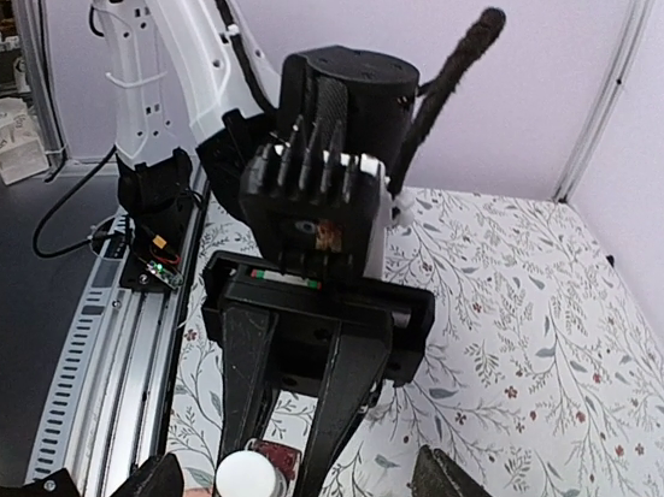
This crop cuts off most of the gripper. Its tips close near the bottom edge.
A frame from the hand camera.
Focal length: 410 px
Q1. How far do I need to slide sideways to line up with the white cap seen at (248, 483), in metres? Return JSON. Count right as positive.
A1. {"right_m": -0.01}

